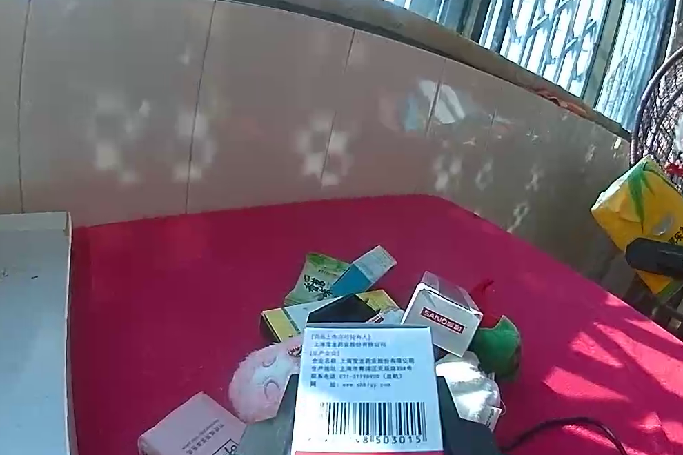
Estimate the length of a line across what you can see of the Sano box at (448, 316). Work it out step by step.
True span ≈ 4.3 cm
Opposite edges: (411, 298), (475, 330)
Span in the image = √((475 − 411)² + (330 − 298)²) = 72 px
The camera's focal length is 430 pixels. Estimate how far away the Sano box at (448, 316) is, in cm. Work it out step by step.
Distance = focal length × true span / span in the image = 430 × 4.3 / 72 = 25.7 cm
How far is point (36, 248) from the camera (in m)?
0.31
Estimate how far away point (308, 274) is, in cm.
38.9
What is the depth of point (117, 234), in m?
0.39
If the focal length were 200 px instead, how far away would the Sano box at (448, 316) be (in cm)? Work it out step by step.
Distance = focal length × true span / span in the image = 200 × 4.3 / 72 = 11.9 cm
